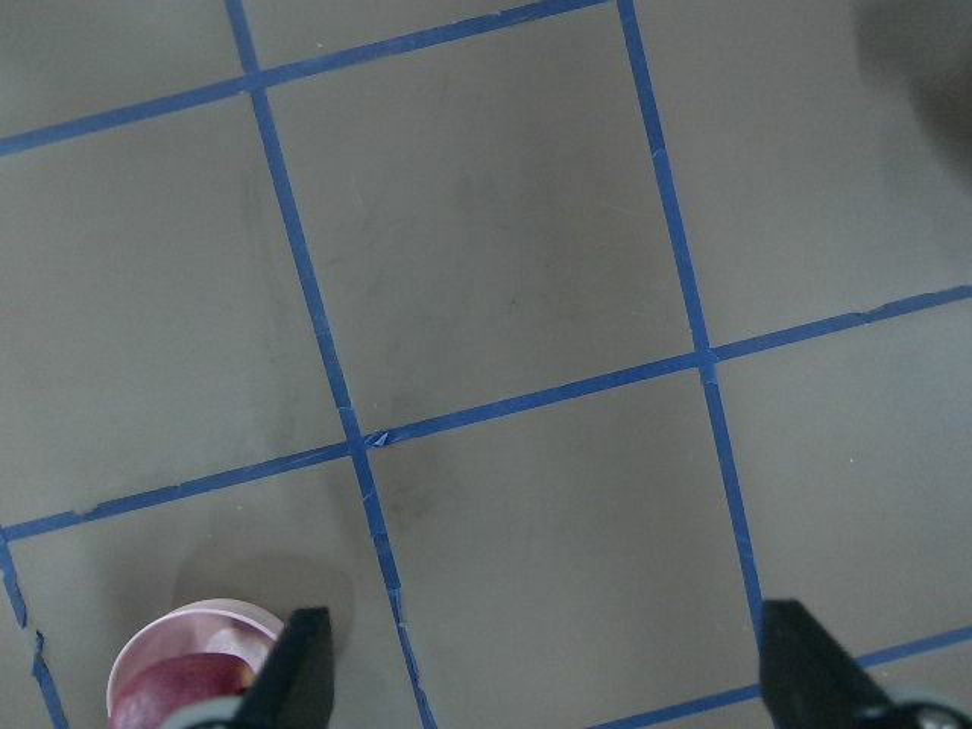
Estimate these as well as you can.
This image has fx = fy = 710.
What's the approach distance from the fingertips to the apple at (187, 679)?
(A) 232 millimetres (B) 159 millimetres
(A) 232 millimetres

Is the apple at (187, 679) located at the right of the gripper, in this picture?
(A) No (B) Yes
(A) No

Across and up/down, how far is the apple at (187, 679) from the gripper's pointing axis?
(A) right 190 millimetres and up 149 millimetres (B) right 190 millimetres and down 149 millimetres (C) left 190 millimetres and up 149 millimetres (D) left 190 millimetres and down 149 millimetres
(D) left 190 millimetres and down 149 millimetres

